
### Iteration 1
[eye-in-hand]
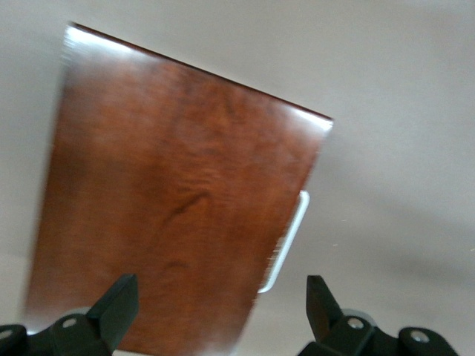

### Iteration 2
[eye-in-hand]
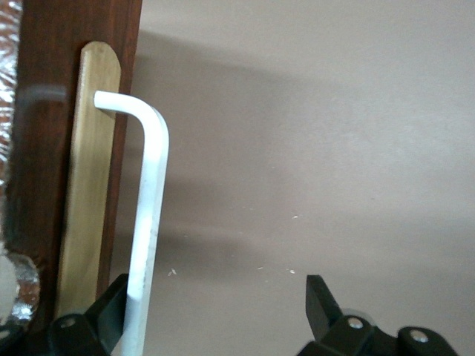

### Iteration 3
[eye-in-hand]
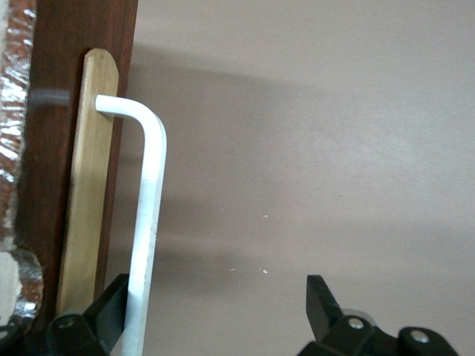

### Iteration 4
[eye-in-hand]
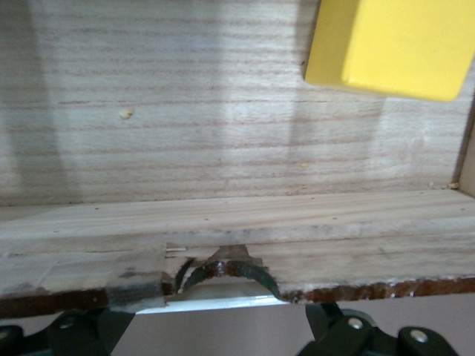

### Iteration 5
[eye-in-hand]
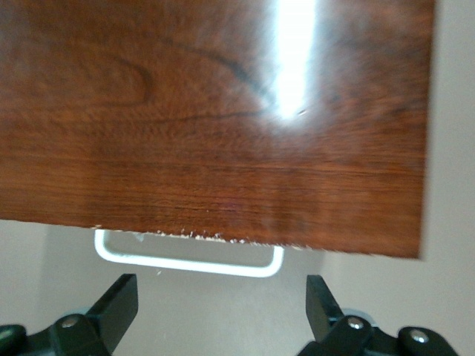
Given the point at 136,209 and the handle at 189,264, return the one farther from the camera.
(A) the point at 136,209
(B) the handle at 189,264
(B)
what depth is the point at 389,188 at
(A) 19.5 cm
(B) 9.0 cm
(A)
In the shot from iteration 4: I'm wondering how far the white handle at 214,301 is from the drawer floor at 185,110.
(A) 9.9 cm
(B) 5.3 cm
(A)
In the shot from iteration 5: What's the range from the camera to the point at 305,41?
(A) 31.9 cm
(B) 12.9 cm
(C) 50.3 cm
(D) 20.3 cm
(D)
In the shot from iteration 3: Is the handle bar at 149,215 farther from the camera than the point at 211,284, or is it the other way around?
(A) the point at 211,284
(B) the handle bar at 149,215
(A)
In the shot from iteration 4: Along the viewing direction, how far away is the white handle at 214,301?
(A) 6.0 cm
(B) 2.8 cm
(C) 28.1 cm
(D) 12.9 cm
(D)
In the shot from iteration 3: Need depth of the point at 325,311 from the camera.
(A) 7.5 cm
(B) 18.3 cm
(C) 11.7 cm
(C)
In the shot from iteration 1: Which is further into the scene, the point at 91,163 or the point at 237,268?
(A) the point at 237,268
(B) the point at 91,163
(A)
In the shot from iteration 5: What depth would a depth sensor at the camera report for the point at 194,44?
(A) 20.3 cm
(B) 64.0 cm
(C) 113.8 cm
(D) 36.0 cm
(A)
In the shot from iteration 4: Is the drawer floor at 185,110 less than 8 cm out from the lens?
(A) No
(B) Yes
(A)
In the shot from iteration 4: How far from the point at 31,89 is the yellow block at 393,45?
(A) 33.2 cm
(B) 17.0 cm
(B)
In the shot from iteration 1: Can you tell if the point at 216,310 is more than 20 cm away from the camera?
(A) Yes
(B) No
(A)
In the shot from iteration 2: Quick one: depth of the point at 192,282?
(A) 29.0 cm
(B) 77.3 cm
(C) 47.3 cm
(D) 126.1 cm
(A)
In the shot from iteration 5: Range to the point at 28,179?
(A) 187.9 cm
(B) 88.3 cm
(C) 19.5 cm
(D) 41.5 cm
(C)
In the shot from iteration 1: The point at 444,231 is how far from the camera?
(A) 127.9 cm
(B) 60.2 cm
(B)
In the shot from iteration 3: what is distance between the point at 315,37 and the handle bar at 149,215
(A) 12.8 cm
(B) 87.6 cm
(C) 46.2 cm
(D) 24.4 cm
(D)
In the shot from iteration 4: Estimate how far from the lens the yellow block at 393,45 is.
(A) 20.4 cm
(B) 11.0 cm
(B)
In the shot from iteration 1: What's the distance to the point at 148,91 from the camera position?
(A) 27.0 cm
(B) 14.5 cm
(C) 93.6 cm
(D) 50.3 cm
(A)
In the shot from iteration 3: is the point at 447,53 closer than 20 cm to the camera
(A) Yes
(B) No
(B)
